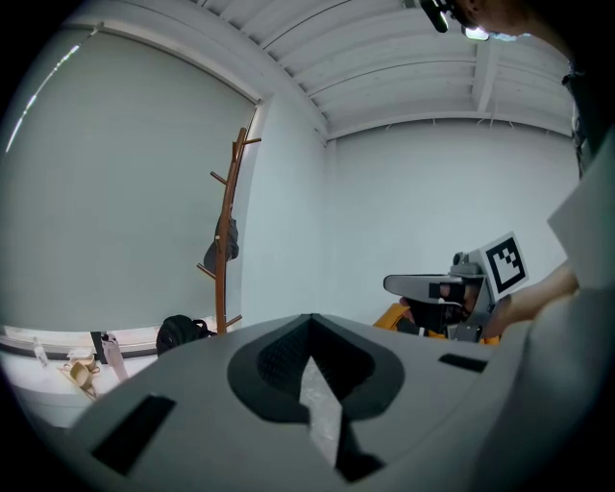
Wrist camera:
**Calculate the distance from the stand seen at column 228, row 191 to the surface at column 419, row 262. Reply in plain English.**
Estimated: 149.3 centimeters.

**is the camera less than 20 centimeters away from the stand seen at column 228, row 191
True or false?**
false

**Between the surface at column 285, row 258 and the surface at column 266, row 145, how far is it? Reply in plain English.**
I get 90.5 centimeters.

